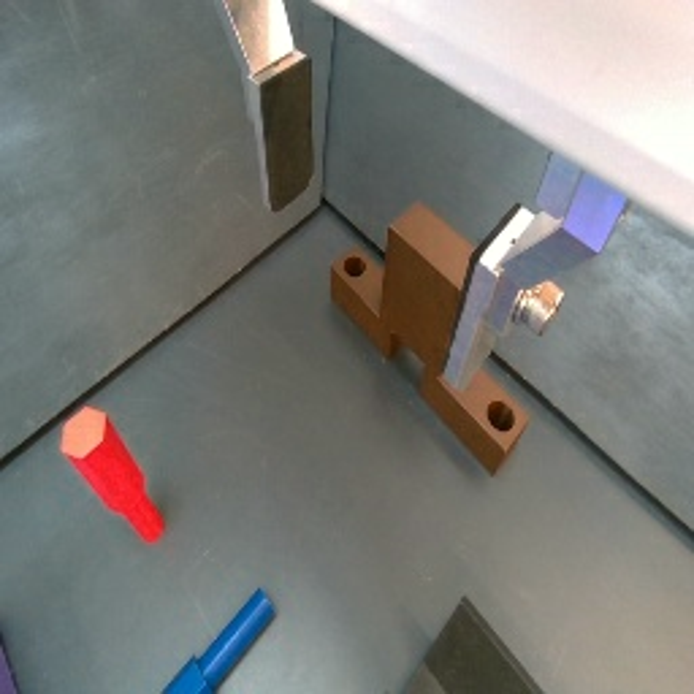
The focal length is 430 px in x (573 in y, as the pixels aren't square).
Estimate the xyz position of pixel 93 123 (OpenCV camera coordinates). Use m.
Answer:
(-0.189, -0.131, 0.324)

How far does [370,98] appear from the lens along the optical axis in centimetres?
41.2

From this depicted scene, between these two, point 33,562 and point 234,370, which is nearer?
point 33,562

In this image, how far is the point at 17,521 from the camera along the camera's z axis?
0.29m

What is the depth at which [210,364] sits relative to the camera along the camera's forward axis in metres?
0.35

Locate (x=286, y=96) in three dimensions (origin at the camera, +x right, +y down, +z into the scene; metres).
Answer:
(-0.018, -0.066, 0.147)

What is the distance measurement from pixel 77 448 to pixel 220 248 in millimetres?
207

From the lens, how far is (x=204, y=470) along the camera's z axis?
30.9 centimetres

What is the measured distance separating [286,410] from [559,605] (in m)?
0.21

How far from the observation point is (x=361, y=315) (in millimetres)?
356

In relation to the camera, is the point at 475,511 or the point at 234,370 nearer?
the point at 475,511

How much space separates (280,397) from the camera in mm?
338

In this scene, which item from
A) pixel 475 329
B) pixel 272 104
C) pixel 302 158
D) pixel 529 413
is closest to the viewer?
pixel 475 329

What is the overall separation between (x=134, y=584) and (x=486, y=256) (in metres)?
0.27

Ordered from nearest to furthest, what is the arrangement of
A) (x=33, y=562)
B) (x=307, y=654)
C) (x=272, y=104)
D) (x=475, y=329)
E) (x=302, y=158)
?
(x=475, y=329) < (x=272, y=104) < (x=302, y=158) < (x=307, y=654) < (x=33, y=562)

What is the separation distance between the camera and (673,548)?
284mm

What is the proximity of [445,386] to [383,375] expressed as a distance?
0.192 ft

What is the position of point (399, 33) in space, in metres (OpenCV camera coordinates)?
(0.011, -0.043, 0.077)

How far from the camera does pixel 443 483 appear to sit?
30.5 cm

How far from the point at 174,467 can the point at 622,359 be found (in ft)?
1.08

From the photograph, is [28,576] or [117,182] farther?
[117,182]

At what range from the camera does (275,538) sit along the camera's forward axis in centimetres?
28.6
